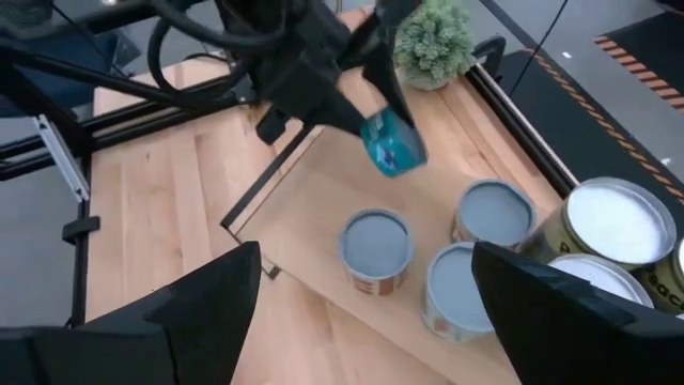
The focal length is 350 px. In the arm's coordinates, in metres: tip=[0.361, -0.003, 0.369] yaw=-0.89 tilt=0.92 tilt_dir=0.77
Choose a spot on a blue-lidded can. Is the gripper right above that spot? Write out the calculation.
Blue-lidded can: pixel (392, 140)
Spot straight below the gripper: (384, 370)
Offset right in the image ≈ 0.018 m
Offset up in the image ≈ 0.151 m
Image right, in the arm's axes = (cos(yaw), sin(yaw)) = (cos(-0.89), sin(-0.89)) = (0.629, -0.777)
Image up, in the arm's axes = (-sin(yaw), cos(yaw)) = (0.777, 0.629)
Move = offset right * image right + offset up * image up = 0.018 * (0.629, -0.777) + 0.151 * (0.777, 0.629) = (0.129, 0.081) m
Target = tip + move = (0.361, -0.003) + (0.129, 0.081) = (0.490, 0.078) m
Distance to move = sqrt(0.129^2 + 0.081^2) = 0.152 m
Lined up (within 0.02 m)? 0.152 >= 0.02, so no
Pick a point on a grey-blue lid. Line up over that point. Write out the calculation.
Grey-blue lid: pixel (495, 213)
Spot straight below the gripper: (384, 370)
Offset right in the image ≈ 0.105 m
Offset up in the image ≈ 0.106 m
Image right, in the arm's axes = (cos(yaw), sin(yaw)) = (cos(-0.89), sin(-0.89)) = (0.629, -0.777)
Image up, in the arm's axes = (-sin(yaw), cos(yaw)) = (0.777, 0.629)
Move = offset right * image right + offset up * image up = 0.105 * (0.629, -0.777) + 0.106 * (0.777, 0.629) = (0.148, -0.015) m
Target = tip + move = (0.361, -0.003) + (0.148, -0.015) = (0.509, -0.018) m
Distance to move = sqrt(0.148^2 + (-0.015)^2) = 0.149 m
Lined up before the move (within 0.02 m)? 0.149 >= 0.02, so no
